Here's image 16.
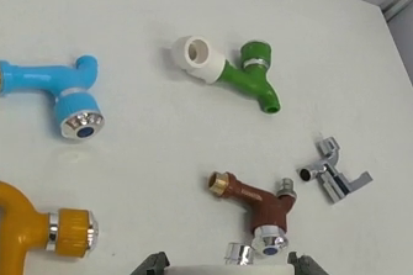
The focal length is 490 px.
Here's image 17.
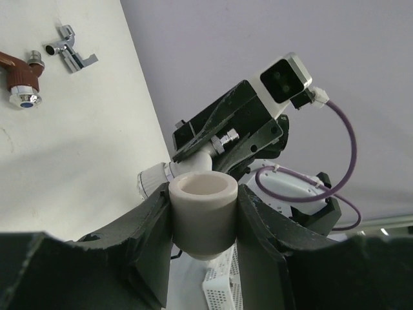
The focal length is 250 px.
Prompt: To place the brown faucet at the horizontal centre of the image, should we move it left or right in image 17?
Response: Right

